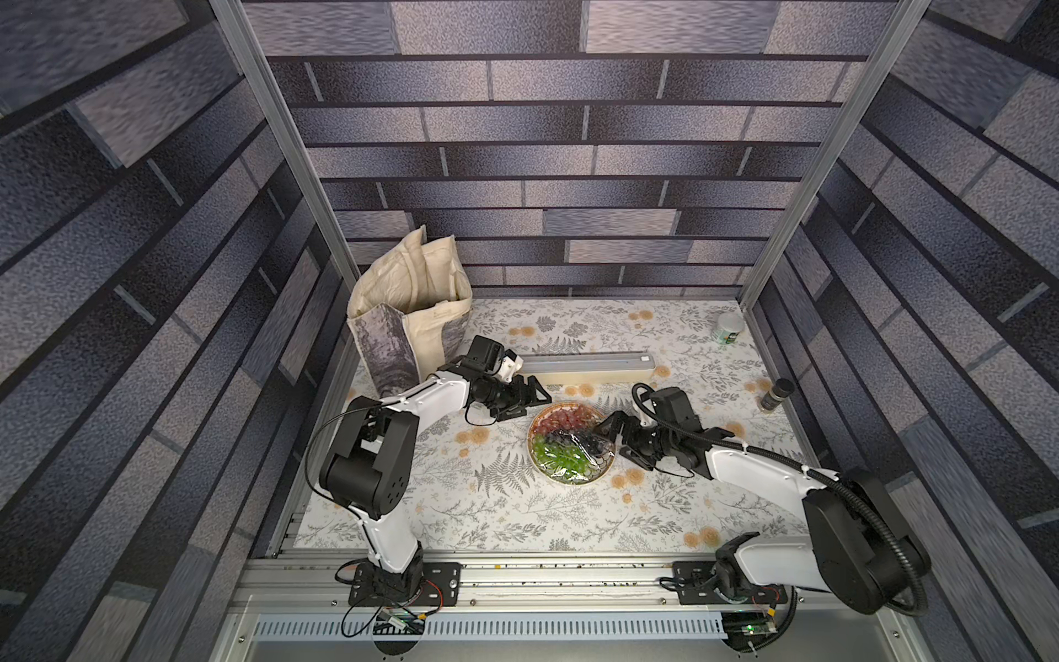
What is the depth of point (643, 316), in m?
1.197
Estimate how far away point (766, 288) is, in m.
1.198
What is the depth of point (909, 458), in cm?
72.1
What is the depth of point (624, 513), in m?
0.841
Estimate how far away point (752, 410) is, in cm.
99.6
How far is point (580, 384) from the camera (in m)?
1.037
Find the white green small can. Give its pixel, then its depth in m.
(729, 325), 1.085 m
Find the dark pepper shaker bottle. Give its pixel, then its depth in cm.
(784, 386), 91.8 cm
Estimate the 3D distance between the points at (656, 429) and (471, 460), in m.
0.420
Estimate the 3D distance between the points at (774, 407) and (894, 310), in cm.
33.0
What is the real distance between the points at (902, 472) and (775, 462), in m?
0.408
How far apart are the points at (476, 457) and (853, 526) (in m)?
0.686
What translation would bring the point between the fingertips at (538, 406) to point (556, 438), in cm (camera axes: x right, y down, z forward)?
4.1, 6.8, -1.5
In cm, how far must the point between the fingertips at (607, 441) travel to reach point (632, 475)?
9.6
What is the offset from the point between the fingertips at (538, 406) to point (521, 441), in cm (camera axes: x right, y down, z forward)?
-3.9, 8.6, 3.0
